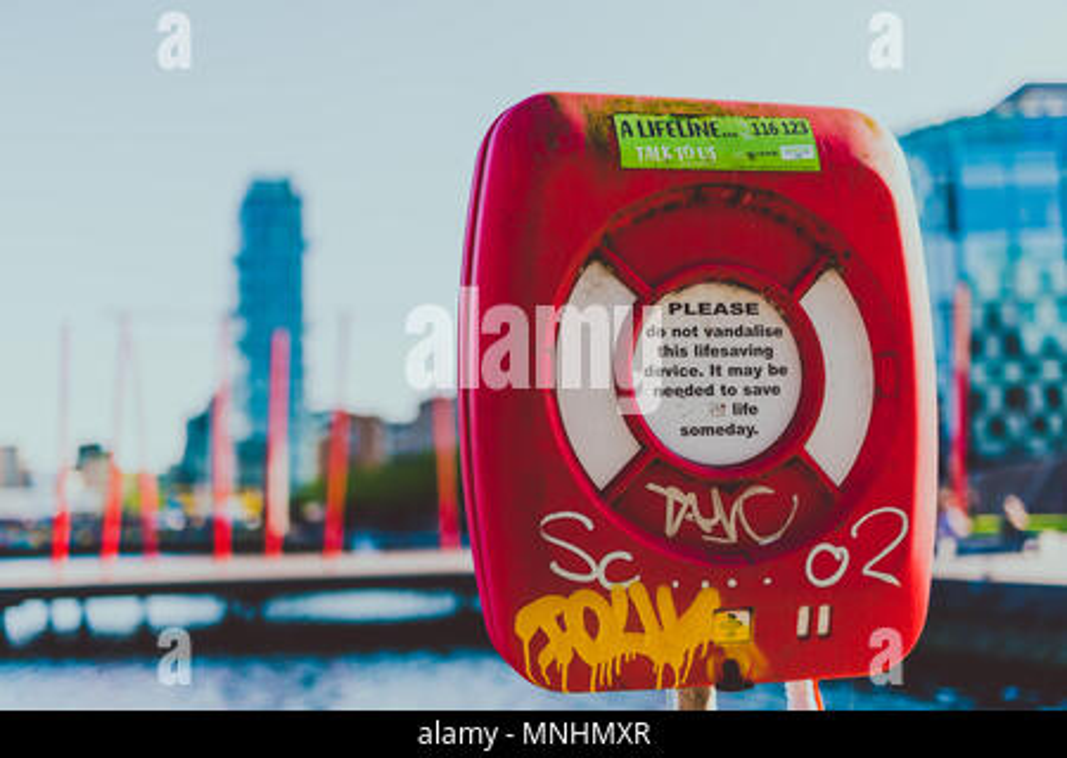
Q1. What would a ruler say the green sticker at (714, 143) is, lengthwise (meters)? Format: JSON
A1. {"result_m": 0.28}

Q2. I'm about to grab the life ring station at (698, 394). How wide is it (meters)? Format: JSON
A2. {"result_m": 0.65}

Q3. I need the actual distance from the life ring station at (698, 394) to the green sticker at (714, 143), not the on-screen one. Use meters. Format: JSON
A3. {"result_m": 0.35}

